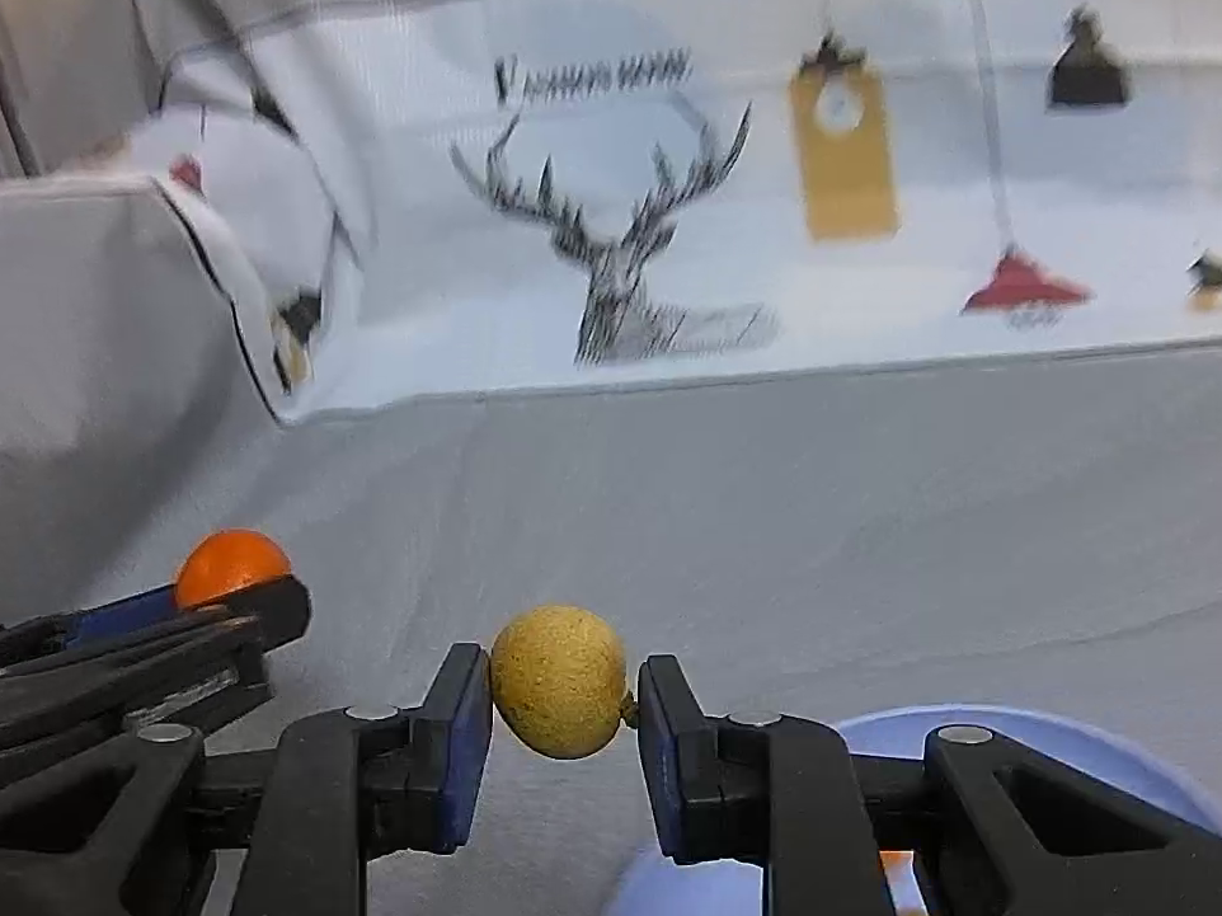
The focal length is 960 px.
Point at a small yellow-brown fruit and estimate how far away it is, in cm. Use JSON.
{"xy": [558, 662], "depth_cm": 13.4}
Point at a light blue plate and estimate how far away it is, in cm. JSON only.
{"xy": [656, 891], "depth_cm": 25.7}
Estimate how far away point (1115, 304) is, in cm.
50.3
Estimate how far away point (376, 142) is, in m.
0.599
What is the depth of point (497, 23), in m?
0.582
